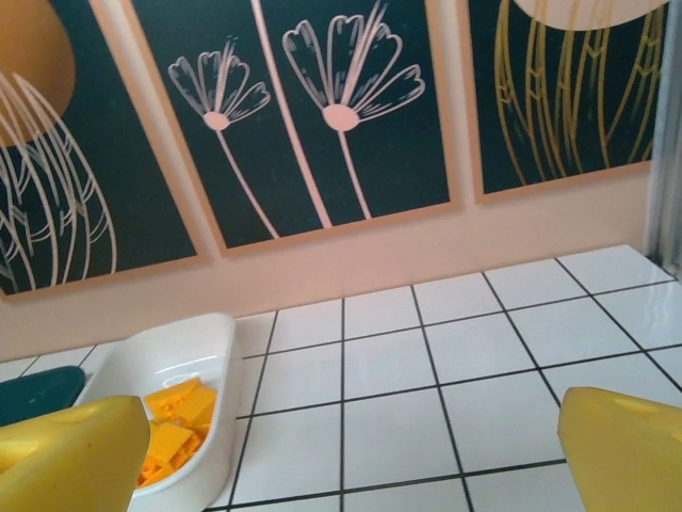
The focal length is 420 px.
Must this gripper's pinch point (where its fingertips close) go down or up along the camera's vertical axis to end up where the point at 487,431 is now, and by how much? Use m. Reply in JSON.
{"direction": "down", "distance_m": 0.116}

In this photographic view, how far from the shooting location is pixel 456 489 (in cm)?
32.8

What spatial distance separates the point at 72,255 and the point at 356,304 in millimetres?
405

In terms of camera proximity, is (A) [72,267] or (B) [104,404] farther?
(A) [72,267]

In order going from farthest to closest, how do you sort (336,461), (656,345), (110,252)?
(110,252) → (656,345) → (336,461)

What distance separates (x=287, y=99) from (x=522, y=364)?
1.273 feet

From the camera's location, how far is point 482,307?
1.705 feet

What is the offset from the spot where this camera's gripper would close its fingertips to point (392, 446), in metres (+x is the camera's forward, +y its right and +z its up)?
(0.283, 0.045, -0.132)

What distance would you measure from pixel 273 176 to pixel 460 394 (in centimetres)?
33.4

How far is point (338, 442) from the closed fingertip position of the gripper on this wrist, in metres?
0.331

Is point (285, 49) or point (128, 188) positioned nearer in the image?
point (285, 49)

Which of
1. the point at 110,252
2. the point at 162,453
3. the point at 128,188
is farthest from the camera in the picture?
the point at 110,252

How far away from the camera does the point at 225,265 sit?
1.940ft

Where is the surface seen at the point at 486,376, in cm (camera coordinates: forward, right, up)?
(42.2, 14.7, -11.6)

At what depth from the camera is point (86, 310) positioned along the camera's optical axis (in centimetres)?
63.2

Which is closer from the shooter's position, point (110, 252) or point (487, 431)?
point (487, 431)

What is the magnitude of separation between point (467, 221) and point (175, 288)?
1.385 ft

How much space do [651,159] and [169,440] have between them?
2.050 ft

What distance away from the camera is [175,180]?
0.536 metres

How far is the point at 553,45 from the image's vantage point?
0.461 m

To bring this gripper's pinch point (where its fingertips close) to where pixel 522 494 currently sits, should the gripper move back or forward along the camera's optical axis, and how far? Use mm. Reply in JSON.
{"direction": "forward", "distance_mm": 221}

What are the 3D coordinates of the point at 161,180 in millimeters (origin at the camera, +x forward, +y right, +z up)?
(536, -229, 102)

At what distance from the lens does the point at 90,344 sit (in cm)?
66.0

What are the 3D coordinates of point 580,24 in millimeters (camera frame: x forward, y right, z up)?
(450, 259, 255)

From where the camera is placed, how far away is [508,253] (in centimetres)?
57.9

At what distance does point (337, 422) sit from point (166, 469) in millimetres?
157

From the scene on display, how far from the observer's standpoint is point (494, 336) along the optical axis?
0.471 metres
